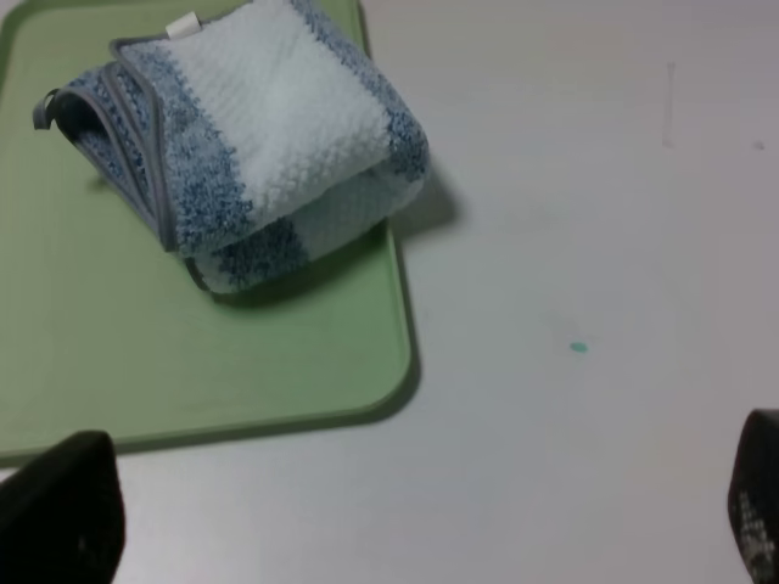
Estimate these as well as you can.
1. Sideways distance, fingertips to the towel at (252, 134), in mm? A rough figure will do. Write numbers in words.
eighty millimetres to the left
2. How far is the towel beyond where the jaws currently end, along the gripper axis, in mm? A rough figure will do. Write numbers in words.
three hundred six millimetres
